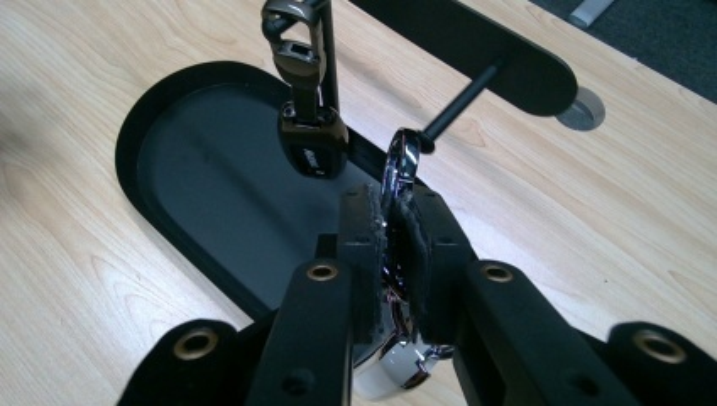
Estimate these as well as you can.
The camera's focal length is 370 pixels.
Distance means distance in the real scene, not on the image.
The point at [457, 286] and the point at [689, 29] sit about 64 inches from each other.
The camera's distance to the point at [457, 286] comes out to 3 inches.
The vector from the point at [459, 168] to the point at [487, 225] has a length of 2 inches.
